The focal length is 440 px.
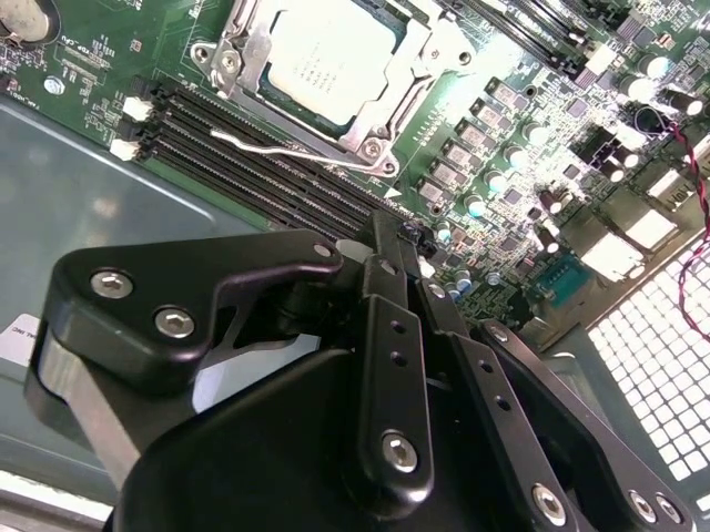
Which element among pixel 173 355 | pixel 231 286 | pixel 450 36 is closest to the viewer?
pixel 173 355

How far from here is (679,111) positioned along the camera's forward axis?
18.6cm

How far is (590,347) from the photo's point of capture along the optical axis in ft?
0.66

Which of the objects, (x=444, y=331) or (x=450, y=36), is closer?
(x=444, y=331)

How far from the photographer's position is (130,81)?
0.625 ft

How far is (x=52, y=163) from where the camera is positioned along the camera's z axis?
18.4 centimetres

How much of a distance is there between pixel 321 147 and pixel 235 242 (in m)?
0.12

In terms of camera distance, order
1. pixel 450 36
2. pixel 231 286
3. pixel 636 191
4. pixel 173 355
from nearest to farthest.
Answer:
pixel 173 355, pixel 231 286, pixel 450 36, pixel 636 191

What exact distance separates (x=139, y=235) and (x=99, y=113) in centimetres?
6.6

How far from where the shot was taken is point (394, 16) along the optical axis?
0.552ft

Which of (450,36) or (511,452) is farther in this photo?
(450,36)

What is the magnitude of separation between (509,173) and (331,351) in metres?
0.15

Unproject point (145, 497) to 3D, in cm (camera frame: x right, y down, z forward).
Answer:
(-2.4, 2.7, 5.1)

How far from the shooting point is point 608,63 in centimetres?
16.3

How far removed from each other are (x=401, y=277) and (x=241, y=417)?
0.216 feet

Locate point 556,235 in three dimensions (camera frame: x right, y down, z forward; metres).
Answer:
(0.103, -0.014, 0.221)

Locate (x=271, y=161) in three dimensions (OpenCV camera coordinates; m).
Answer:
(-0.038, -0.048, 0.205)

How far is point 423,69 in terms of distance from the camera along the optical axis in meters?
0.18

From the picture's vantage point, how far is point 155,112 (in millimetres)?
184

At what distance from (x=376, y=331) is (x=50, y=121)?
7.87 inches

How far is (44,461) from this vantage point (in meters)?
0.10

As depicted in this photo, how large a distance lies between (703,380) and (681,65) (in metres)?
0.12

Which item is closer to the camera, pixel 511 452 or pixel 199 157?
pixel 511 452
